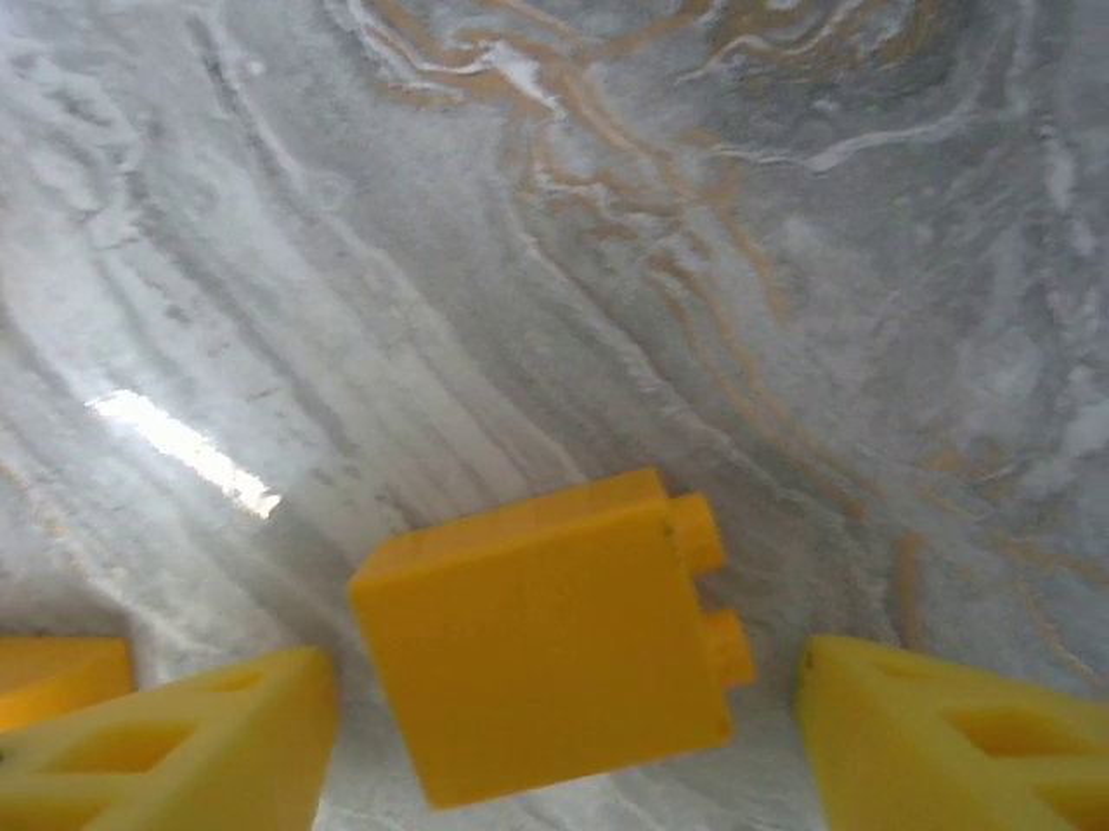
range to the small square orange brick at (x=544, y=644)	7.9 cm.
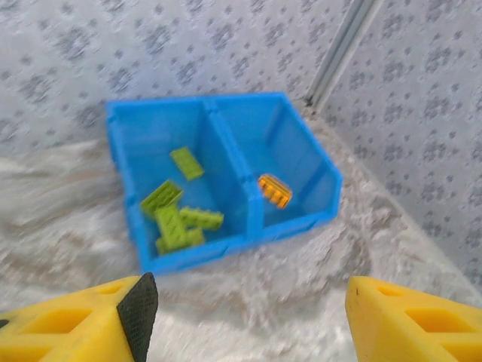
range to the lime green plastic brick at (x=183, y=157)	51.8 cm.
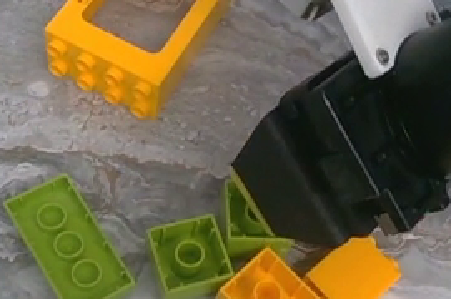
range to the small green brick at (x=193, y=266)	28.9 cm.
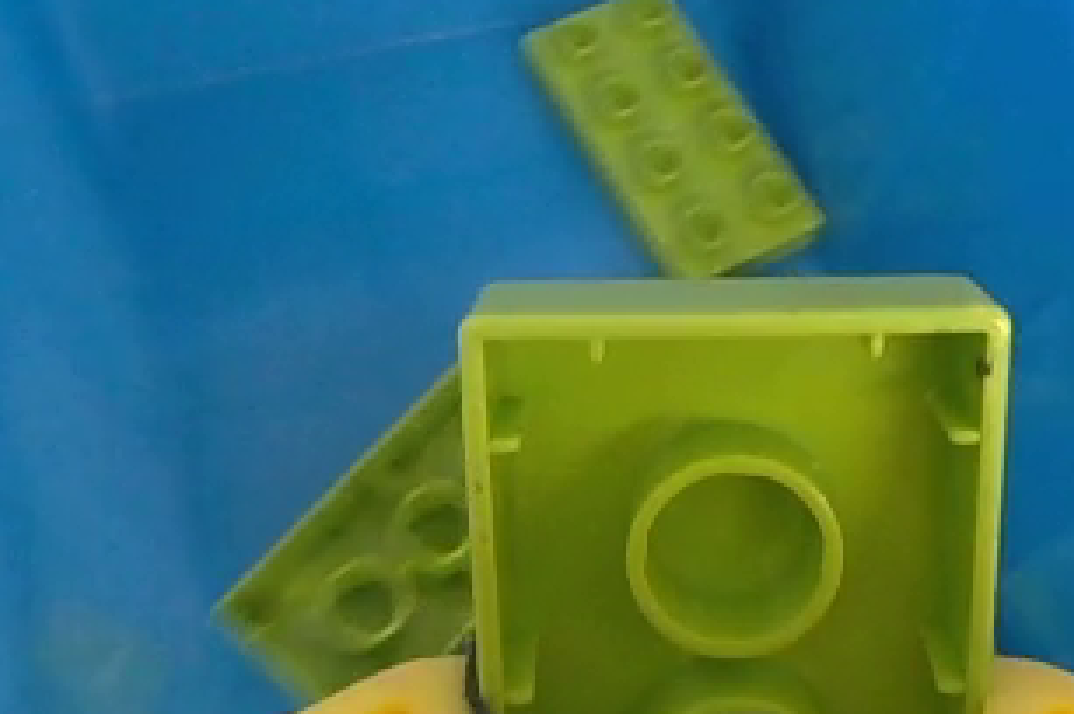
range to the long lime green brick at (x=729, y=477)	8.2 cm.
